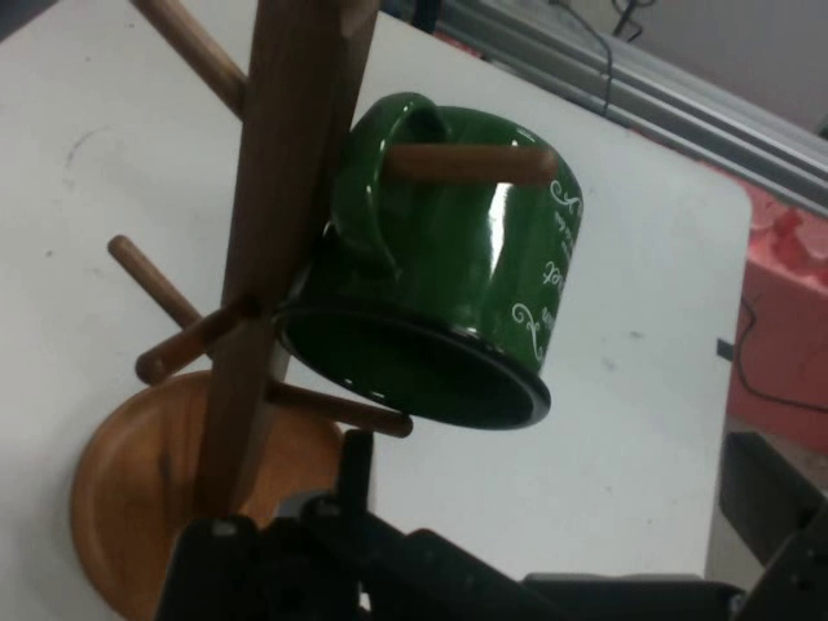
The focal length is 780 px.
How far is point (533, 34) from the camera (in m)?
0.934
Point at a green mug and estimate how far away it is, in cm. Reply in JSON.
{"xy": [423, 303], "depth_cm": 22.0}
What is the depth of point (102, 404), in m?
0.449
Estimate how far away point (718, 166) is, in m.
0.980
